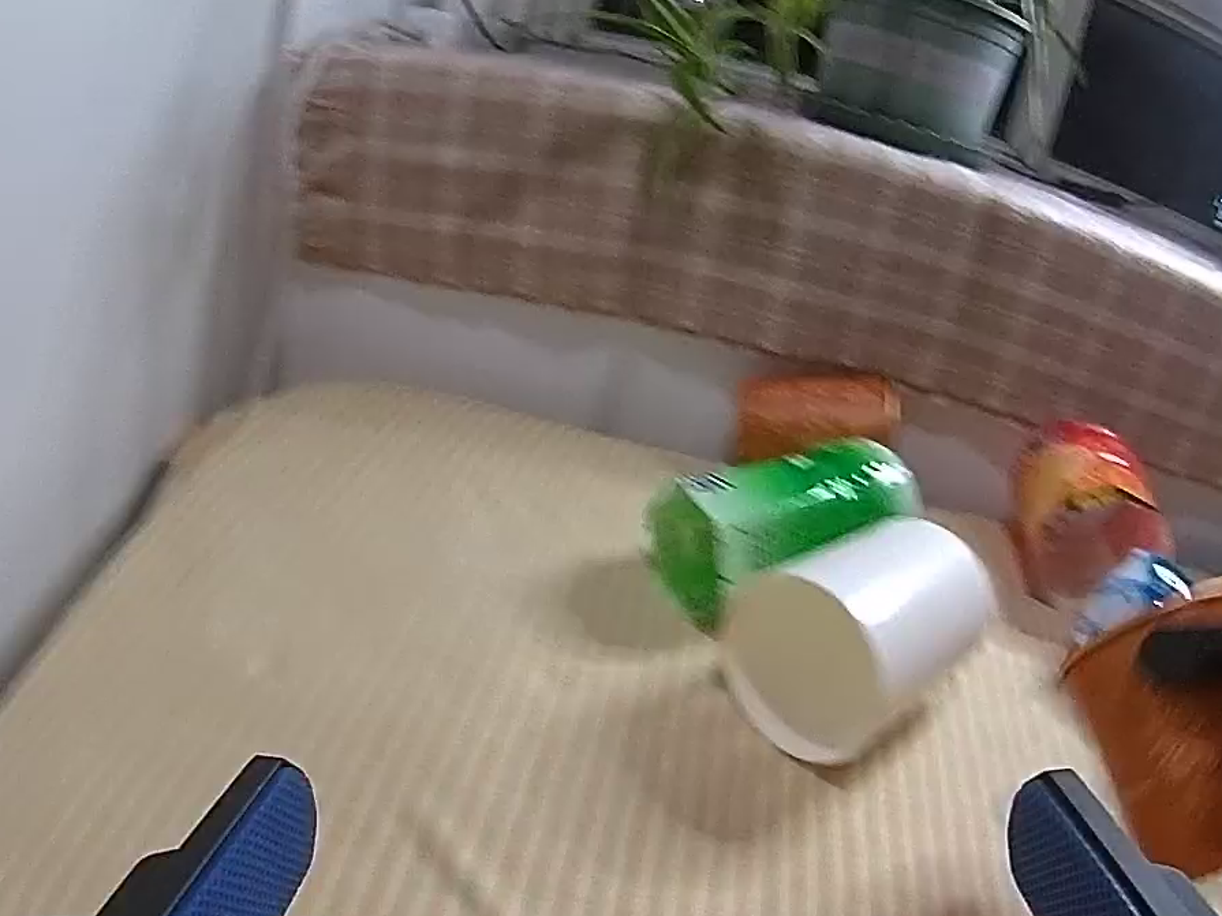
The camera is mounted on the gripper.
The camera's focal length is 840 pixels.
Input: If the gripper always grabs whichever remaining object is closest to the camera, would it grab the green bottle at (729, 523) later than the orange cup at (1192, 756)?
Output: Yes.
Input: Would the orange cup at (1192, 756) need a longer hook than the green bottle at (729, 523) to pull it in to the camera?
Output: No.
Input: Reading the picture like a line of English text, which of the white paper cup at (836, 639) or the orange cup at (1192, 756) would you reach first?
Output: The white paper cup.
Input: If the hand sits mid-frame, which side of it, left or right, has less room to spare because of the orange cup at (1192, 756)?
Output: Right.
